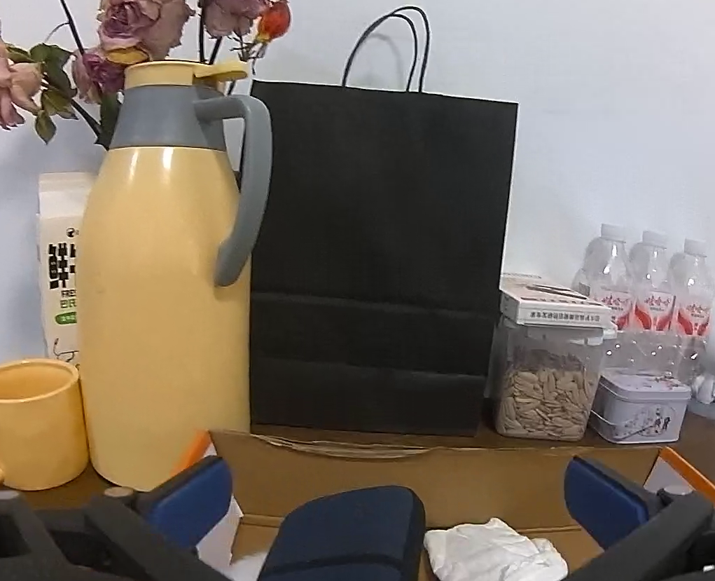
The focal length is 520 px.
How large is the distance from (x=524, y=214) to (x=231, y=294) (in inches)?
14.77

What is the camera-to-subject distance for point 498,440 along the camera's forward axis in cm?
49.6

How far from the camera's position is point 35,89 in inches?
14.37

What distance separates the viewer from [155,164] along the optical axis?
13.17 inches

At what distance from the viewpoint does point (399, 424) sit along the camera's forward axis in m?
0.500

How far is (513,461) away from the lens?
325 millimetres

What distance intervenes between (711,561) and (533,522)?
29.6 cm

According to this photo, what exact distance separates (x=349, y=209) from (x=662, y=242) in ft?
1.262

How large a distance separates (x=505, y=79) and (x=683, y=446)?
470 millimetres

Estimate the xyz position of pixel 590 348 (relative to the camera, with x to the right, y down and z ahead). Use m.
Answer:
(0.228, 0.055, 0.475)

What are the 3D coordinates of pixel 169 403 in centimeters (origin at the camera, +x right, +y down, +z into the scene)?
(-13.3, 7.7, 34.6)

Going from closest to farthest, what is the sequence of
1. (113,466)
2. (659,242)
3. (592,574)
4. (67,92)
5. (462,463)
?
(592,574)
(462,463)
(113,466)
(67,92)
(659,242)

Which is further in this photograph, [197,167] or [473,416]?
[473,416]

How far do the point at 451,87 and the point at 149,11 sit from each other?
0.347m

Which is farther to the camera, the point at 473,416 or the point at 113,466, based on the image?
the point at 473,416

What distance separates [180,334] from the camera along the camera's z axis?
1.128 ft

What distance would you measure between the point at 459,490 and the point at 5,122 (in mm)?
460

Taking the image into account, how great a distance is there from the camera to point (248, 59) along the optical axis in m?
0.348

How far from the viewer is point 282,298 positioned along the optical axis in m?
0.489

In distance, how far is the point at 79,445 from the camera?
360 mm

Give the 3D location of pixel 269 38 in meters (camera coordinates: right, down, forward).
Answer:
(-0.064, -0.179, 0.338)

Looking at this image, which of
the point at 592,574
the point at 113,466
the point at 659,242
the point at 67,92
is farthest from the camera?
the point at 659,242

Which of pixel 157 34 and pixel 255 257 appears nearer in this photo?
pixel 157 34
